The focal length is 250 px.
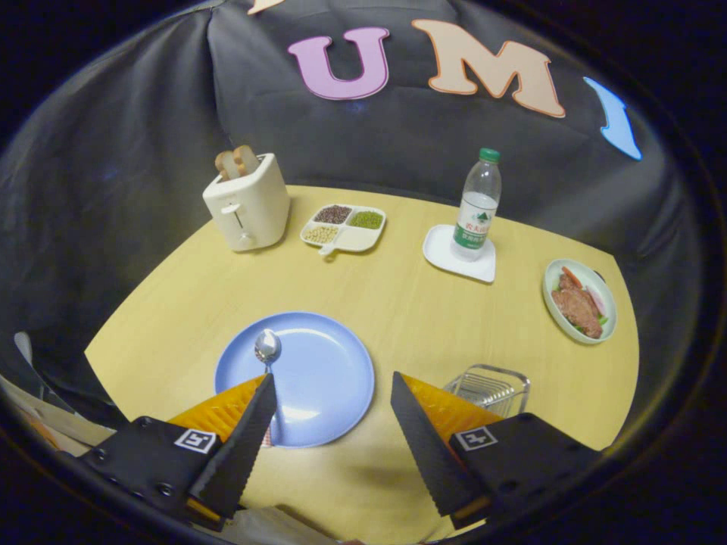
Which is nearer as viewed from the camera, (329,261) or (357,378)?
(357,378)

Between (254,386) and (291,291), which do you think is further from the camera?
(291,291)

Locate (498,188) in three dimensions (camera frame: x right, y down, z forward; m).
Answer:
(0.210, -0.148, 0.321)

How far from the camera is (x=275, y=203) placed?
0.48 metres

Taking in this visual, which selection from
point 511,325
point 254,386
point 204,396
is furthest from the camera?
point 511,325

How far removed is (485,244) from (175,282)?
672 mm

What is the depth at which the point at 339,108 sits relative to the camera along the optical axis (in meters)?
0.54

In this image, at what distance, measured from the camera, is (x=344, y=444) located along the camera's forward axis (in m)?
0.23

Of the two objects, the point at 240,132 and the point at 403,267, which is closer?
the point at 403,267

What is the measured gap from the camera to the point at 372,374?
267mm

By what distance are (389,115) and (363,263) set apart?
455 millimetres

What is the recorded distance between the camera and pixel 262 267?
1.472 ft

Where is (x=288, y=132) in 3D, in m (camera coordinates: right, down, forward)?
(-0.224, -0.519, 0.650)

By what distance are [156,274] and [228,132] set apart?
678mm

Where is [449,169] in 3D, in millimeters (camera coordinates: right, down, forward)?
(230, -310, 572)

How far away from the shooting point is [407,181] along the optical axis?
25.69 inches

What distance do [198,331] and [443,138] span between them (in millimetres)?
716

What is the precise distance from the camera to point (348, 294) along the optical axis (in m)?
0.39

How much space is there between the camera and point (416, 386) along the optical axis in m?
0.12

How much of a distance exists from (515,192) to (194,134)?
1091 millimetres

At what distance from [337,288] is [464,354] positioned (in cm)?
23.1

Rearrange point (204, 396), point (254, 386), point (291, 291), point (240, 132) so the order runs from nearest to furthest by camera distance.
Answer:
point (254, 386) < point (204, 396) < point (291, 291) < point (240, 132)

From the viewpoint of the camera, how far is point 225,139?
2.441 ft
